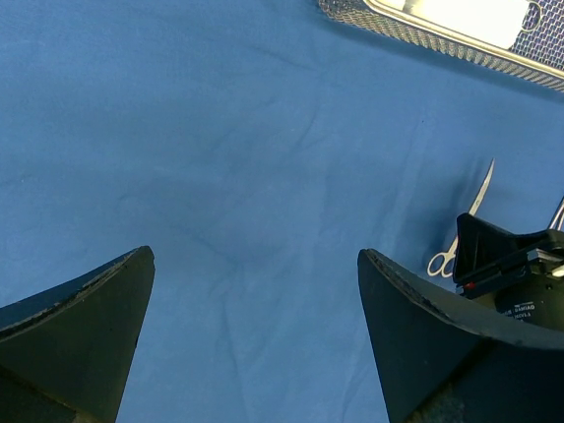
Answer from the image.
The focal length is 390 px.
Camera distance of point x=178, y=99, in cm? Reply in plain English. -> Point x=178, y=99 appears at a camera distance of 27.9 centimetres.
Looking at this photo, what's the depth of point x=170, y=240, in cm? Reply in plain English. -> Point x=170, y=240 sits 30.7 centimetres from the camera.
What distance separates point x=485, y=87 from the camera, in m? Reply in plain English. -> From where the picture was taken, point x=485, y=87 is about 0.386 metres away.
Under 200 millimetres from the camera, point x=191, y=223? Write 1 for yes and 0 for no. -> 0
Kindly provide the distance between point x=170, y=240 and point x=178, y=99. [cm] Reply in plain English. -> The straight-line distance between point x=170, y=240 and point x=178, y=99 is 10.9 centimetres.
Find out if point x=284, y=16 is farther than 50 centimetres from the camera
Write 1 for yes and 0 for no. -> 0
